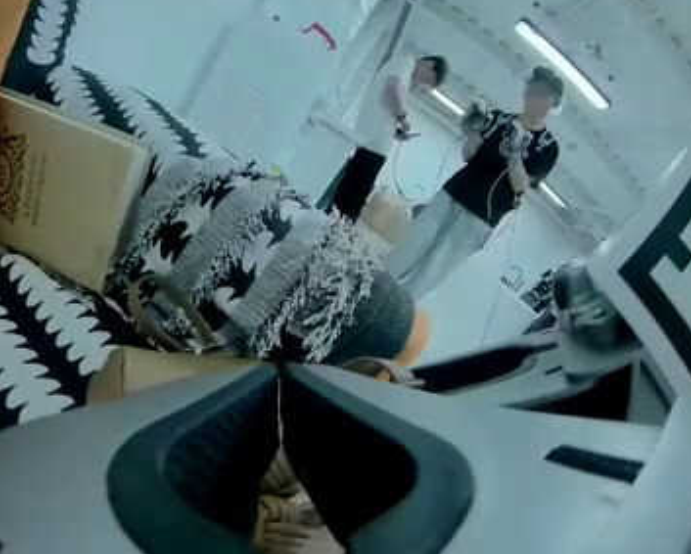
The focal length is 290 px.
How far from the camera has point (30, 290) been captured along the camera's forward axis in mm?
185

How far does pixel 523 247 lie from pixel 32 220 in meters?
5.214

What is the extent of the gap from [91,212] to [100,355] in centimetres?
13.3

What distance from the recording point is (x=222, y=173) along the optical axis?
0.264m

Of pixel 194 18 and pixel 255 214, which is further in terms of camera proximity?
pixel 194 18

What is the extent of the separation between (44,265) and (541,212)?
579.2 cm

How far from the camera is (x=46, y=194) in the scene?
0.590 feet

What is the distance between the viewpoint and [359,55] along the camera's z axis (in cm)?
273.5

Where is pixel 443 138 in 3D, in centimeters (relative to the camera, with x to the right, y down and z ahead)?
(173.9, -228.0, 470.1)

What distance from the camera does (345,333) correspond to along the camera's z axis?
0.302 meters

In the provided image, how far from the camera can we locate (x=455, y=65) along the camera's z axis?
3558 mm

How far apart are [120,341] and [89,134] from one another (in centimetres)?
19.3

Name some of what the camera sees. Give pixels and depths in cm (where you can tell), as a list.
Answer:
- tan book [55, 192]: 18.2 cm
- tan knotted strap [286, 506]

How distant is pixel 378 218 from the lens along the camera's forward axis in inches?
164.55

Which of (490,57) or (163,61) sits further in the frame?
(490,57)

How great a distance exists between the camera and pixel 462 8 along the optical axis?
2.380m

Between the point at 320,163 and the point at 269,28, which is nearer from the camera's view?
the point at 269,28

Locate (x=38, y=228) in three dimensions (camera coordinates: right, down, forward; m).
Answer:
(-0.297, -0.036, 0.190)
